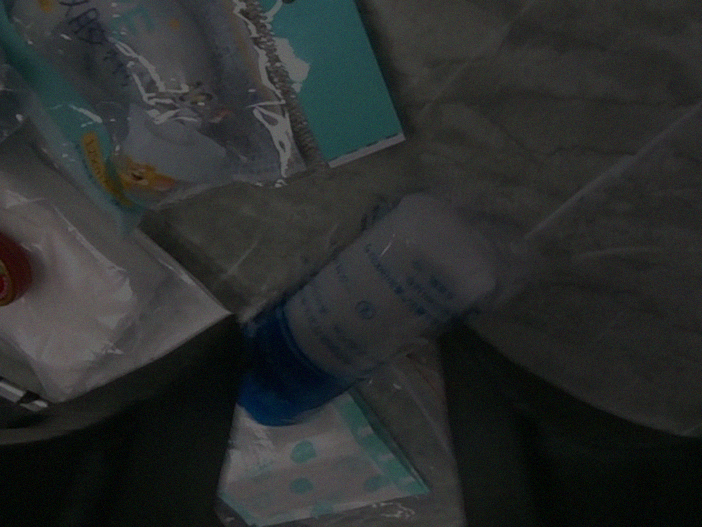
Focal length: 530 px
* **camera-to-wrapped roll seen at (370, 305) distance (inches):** 4.5
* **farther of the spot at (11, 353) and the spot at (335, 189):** spot at (11, 353)
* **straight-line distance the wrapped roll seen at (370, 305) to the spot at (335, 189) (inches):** 1.6
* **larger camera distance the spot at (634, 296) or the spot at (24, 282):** spot at (24, 282)
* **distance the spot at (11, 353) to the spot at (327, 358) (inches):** 7.1
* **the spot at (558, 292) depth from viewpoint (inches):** 5.4
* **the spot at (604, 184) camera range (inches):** 4.7
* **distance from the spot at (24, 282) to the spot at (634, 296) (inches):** 7.1
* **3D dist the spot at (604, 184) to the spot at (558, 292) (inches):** 1.2
